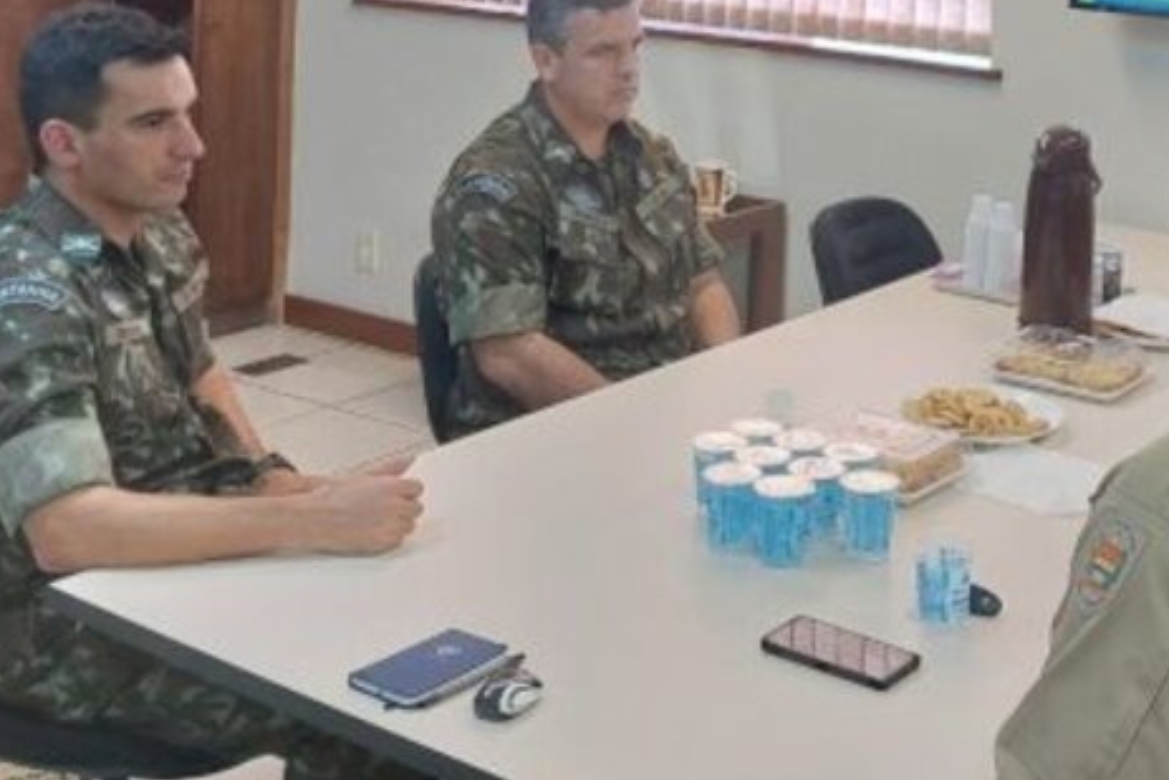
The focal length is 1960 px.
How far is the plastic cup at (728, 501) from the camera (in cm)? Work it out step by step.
Edge pixels: (731, 460), (726, 552)
True span ≈ 10.8 cm
Span in the image = sqrt((731 - 726)^2 + (552 - 460)^2) = 92 px
Distance = focal length * true span / span in the image = 1960 * 10.8 / 92 = 230.1 cm
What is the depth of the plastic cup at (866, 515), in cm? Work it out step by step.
Edge pixels: (870, 469), (869, 559)
True span ≈ 10.7 cm
Span in the image = sqrt((870 - 869)^2 + (559 - 469)^2) = 90 px
Distance = focal length * true span / span in the image = 1960 * 10.7 / 90 = 233.0 cm
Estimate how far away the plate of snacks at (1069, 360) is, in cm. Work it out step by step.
Edge pixels: (997, 351), (1148, 377)
True span ≈ 24.3 cm
Span in the image = sqrt((1148 - 997)^2 + (377 - 351)^2) = 153 px
Distance = focal length * true span / span in the image = 1960 * 24.3 / 153 = 311.3 cm
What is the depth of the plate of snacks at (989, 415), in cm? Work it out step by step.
Edge pixels: (902, 406), (1060, 424)
True span ≈ 22.8 cm
Span in the image = sqrt((1060 - 902)^2 + (424 - 406)^2) = 159 px
Distance = focal length * true span / span in the image = 1960 * 22.8 / 159 = 281.1 cm
